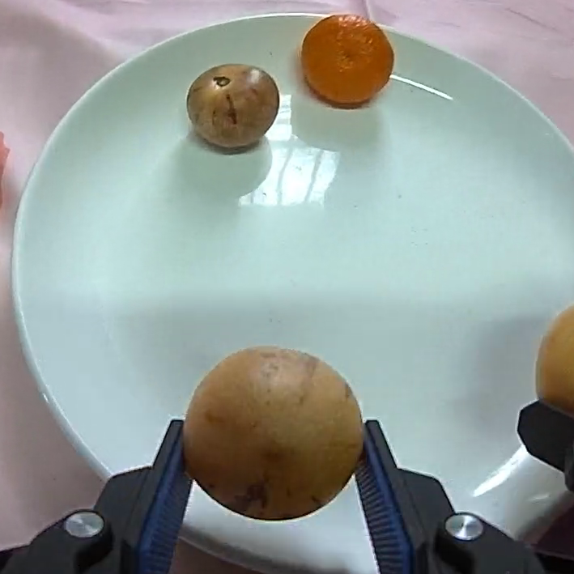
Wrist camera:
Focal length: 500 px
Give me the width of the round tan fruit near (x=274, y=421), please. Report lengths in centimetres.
Roughly 3.9 cm.
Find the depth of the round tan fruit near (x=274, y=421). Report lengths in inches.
3.9 in.
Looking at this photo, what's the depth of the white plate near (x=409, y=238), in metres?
I'd say 0.207 m.
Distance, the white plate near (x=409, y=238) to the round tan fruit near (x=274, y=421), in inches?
Straight line: 5.3 in.
